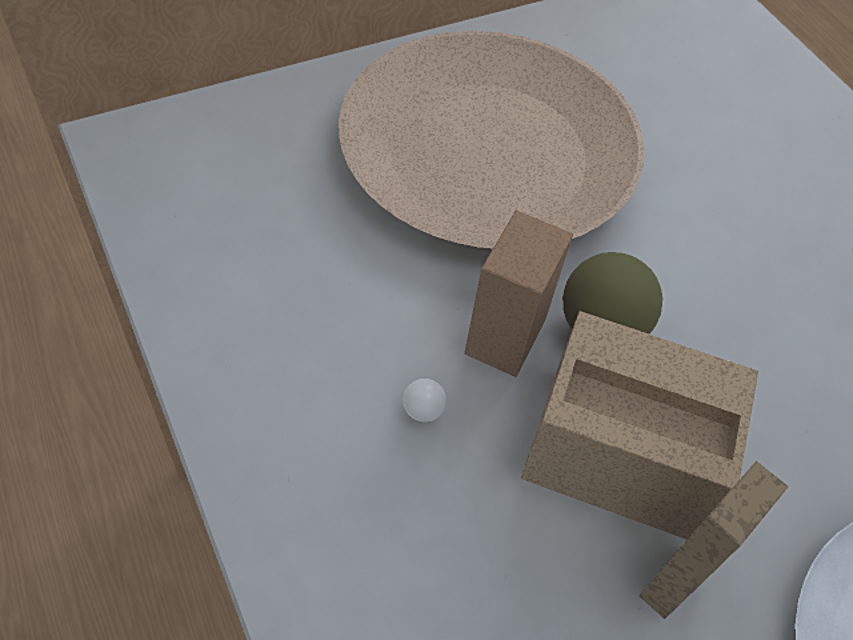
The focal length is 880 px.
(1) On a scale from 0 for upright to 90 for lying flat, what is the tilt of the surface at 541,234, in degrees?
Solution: 90
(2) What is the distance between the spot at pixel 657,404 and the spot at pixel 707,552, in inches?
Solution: 3.8
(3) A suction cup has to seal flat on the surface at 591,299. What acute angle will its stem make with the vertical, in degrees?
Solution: 51
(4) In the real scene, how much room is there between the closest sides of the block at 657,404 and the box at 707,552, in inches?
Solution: 0.2
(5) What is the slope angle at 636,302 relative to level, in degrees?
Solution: 38
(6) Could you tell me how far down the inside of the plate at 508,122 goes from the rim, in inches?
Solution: 0.8
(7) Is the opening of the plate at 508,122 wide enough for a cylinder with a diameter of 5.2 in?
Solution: Yes.
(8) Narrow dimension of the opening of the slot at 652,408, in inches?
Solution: 1.1
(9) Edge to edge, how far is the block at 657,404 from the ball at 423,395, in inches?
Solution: 2.1
